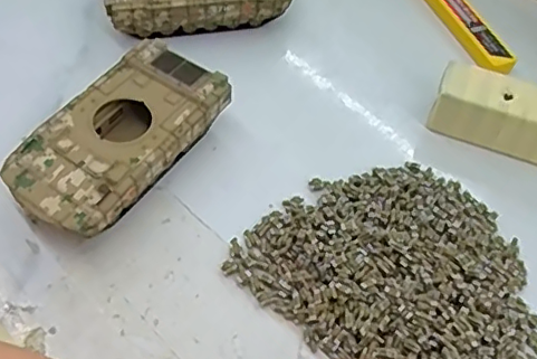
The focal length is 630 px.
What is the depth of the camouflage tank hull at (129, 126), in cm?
27.4
